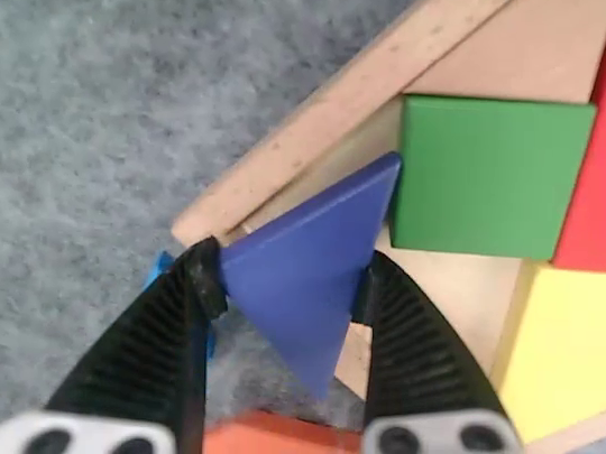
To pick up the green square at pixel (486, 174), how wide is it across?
4 cm.
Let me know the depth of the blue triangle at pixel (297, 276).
12 cm.
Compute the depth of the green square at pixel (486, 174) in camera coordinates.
11 cm.
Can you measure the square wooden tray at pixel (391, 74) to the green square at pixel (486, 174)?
3 cm.
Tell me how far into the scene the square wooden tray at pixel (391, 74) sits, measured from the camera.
10 cm.
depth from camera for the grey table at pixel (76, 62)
11 cm.
